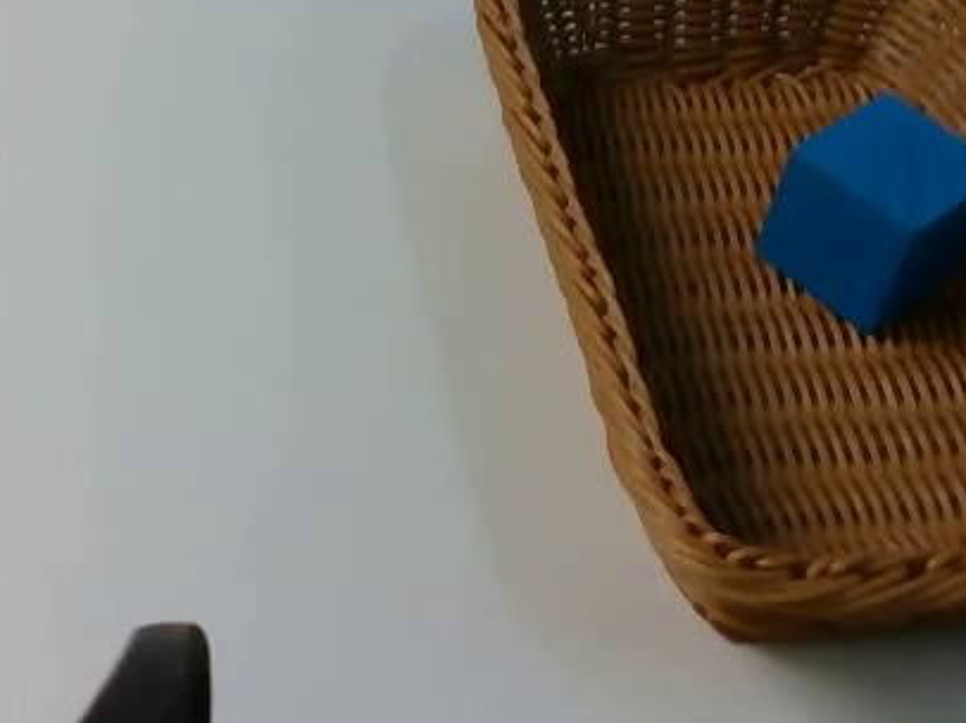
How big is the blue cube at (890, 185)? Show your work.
Physical size ~ 6.9 cm
Endpoints: (814, 296), (935, 121)
Size in the image = sqrt((935 - 814)**2 + (296 - 121)**2) = 213 px
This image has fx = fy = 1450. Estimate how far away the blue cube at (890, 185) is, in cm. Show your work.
Depth = focal length * physical size / size in the image = 1450 * 6.9 / 213 = 47.0 cm
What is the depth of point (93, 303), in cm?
51.8
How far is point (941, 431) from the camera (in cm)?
47.4
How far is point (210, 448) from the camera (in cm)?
47.8
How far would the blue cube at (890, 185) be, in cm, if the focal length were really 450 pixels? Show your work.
Depth = focal length * physical size / size in the image = 450 * 6.9 / 213 = 14.6 cm
